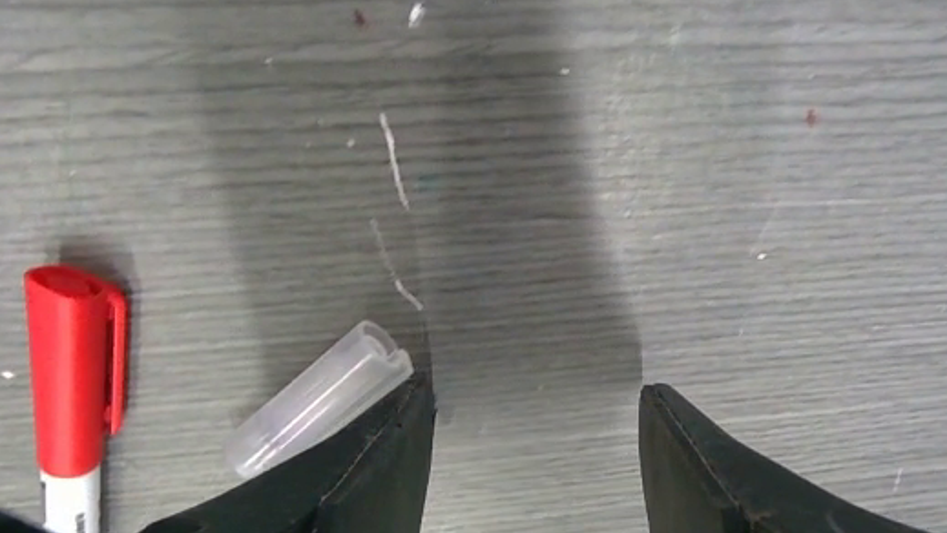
> How far across, left or right, is the translucent plastic cap from the jaws?
A: right 1.3 inches
B: left 1.3 inches
B
> How far across, left or right, is the red pen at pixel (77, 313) from the jaws?
A: right 3.1 inches
B: left 3.1 inches
B
> What's the depth of the red pen in this frame?
A: 4.8 inches
B: 2.7 inches
C: 8.5 inches
D: 15.3 inches
A
